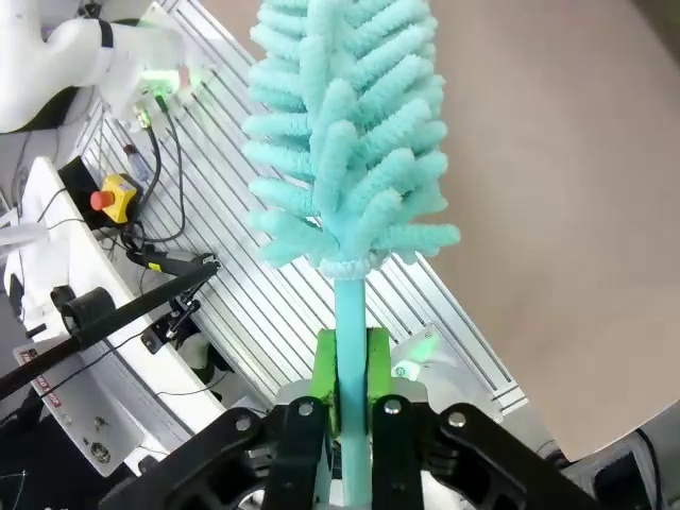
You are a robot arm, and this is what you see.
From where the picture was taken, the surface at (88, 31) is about 15.9 in away.
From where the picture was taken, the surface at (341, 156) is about 3.8 in away.
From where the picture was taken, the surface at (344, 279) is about 4.5 in away.
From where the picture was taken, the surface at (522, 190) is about 15.0 in away.
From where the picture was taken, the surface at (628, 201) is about 13.4 in away.
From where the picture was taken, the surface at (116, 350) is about 29.1 in away.
